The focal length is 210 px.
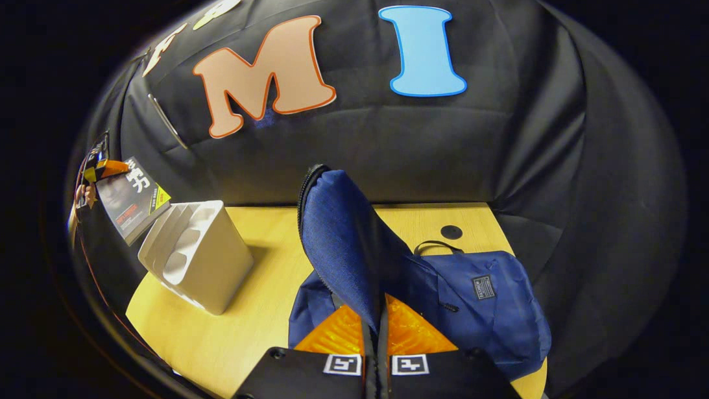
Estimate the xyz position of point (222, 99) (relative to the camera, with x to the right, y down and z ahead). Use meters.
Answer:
(-0.363, -0.308, 0.417)

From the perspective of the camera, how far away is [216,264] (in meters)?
0.348

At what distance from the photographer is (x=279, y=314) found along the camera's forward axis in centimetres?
32.2

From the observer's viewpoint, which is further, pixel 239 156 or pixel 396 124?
pixel 239 156

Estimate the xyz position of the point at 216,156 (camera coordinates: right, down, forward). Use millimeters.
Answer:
(-446, -163, 550)

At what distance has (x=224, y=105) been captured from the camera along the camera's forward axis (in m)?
0.429

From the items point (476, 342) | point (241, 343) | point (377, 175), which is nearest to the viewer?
point (476, 342)

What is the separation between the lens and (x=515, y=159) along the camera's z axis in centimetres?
40.0

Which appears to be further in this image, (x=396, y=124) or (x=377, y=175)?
(x=377, y=175)

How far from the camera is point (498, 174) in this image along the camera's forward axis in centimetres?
44.2

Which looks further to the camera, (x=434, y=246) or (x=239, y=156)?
(x=239, y=156)

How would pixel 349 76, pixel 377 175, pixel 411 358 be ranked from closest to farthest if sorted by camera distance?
pixel 411 358
pixel 349 76
pixel 377 175

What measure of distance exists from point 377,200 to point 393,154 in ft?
0.515

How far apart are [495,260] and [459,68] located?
436mm

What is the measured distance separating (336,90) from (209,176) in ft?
1.832

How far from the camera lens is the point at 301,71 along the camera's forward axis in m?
0.373

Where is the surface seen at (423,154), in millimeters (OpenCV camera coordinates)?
(159, -121, 457)

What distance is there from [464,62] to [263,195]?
685mm

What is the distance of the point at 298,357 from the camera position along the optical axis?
0.197 ft

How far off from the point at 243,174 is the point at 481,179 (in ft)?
2.247

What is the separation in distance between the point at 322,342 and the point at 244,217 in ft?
2.198

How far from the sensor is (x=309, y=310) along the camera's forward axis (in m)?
0.281

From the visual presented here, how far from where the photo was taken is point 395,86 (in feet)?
1.218
